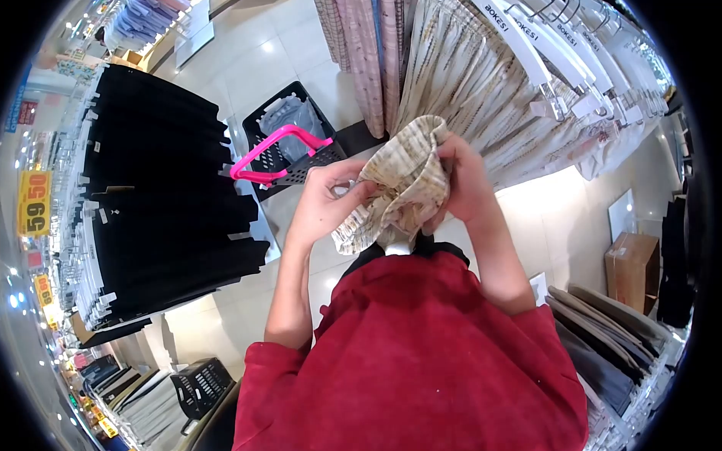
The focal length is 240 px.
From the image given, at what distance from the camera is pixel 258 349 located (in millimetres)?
286

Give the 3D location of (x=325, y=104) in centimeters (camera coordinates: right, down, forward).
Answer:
(-22.8, -82.3, 142.0)

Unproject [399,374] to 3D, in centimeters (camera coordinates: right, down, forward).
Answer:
(4.6, 16.5, 22.0)

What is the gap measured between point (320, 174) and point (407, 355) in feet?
0.779

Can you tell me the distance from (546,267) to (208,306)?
2722mm

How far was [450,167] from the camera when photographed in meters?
0.251

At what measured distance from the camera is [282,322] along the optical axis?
313mm

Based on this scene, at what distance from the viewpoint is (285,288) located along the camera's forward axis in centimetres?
30.5

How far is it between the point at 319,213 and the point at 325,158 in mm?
828

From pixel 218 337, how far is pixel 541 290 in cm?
267.6

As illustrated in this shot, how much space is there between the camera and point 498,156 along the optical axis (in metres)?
0.468

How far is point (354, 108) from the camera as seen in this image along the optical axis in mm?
1369

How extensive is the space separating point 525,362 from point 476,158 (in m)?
0.238

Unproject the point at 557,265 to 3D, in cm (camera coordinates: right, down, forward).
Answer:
(149.7, 28.6, 128.4)

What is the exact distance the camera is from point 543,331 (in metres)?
0.212

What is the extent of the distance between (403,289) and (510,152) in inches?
14.65

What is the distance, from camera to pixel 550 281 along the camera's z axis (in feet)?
4.190

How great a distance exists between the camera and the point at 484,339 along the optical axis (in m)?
0.238
